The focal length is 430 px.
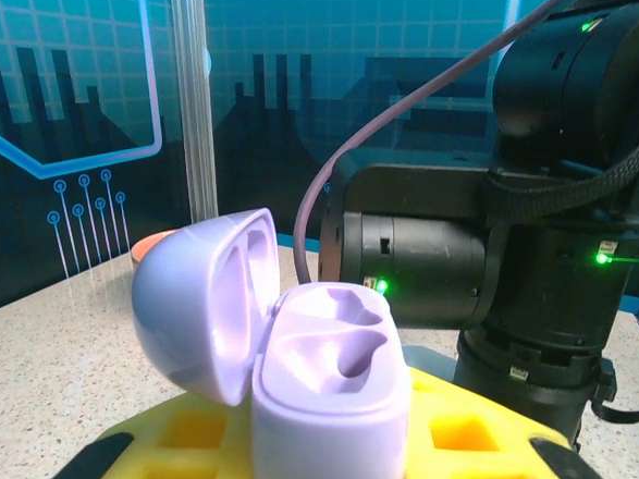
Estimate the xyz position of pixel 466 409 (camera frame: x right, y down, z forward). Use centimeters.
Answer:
(2.4, 2.7, 6.8)

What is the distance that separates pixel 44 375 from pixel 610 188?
465mm

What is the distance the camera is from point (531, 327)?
0.166 meters

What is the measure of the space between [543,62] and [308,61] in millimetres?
559

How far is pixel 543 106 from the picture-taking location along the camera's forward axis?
0.503 ft

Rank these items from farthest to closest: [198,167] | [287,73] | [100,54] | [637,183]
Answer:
1. [198,167]
2. [287,73]
3. [100,54]
4. [637,183]

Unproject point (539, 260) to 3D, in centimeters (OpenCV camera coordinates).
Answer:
(8.3, 0.8, 15.8)

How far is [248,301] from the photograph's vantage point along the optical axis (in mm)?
67

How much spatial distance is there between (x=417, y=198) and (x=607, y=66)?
0.068 meters

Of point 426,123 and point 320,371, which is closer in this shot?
point 320,371

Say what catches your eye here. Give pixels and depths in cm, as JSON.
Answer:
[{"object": "lilac charging case", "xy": [323, 401], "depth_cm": 4.9}]

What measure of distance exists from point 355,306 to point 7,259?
59.2cm

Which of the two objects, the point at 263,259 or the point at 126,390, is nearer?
the point at 263,259

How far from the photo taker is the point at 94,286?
565 millimetres

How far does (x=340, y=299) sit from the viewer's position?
0.083m

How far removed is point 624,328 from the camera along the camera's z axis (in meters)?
0.485

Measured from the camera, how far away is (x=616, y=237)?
148 mm

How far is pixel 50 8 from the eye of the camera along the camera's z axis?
0.523 m
